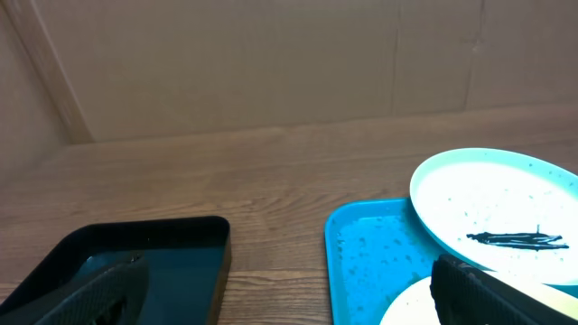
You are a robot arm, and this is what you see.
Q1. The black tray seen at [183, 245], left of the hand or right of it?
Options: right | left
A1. left

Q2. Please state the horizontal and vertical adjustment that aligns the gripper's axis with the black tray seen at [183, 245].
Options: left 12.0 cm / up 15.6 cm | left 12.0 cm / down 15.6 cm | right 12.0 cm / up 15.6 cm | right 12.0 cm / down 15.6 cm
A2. left 12.0 cm / down 15.6 cm

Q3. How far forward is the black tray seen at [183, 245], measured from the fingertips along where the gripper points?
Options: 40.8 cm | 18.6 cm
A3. 18.6 cm

